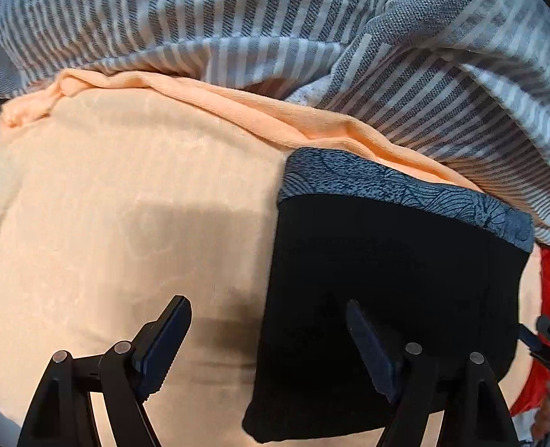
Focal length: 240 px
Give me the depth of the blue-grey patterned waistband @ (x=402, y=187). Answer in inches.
around 5.6 inches
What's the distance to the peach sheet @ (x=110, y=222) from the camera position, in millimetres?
around 152 millimetres
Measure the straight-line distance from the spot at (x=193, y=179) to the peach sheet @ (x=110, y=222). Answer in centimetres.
around 7.4 centimetres
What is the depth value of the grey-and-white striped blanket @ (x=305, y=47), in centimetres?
around 13.3 centimetres
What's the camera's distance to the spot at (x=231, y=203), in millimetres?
around 180 millimetres
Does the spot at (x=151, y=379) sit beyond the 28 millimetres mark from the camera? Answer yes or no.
yes
